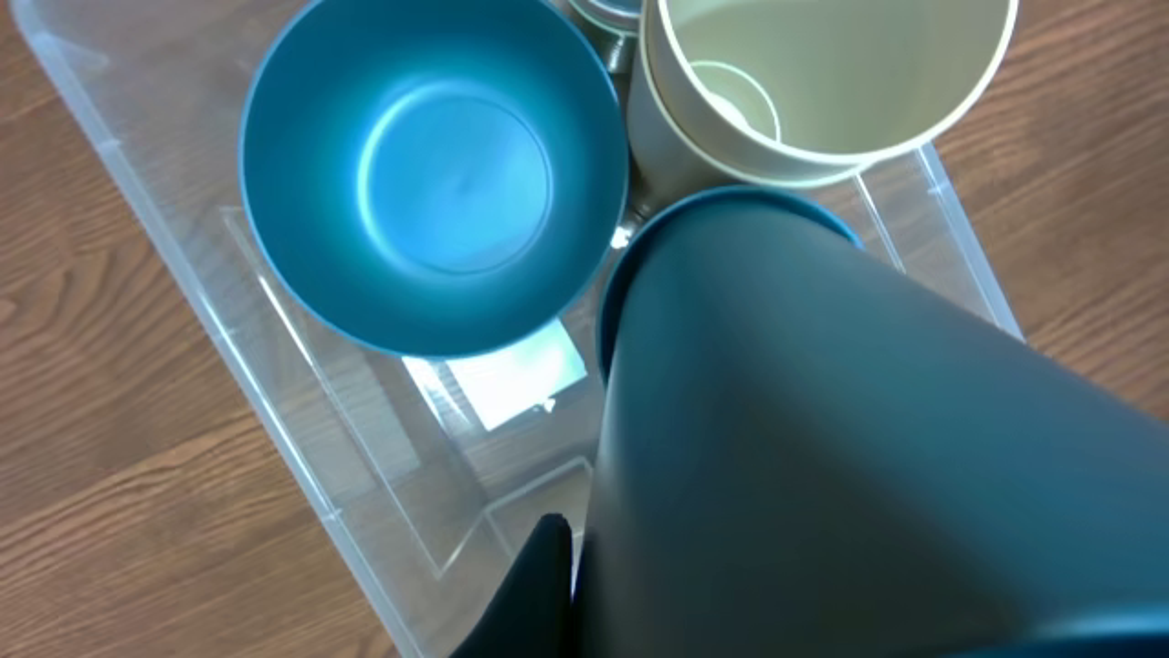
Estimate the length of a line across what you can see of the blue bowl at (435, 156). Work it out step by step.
True size ≈ 16.7 cm
Edges: (242, 179), (627, 179)
Size in pixels = 627 - 242 = 385 px
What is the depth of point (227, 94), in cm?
31.5
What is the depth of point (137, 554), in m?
0.37
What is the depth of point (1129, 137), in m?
0.35
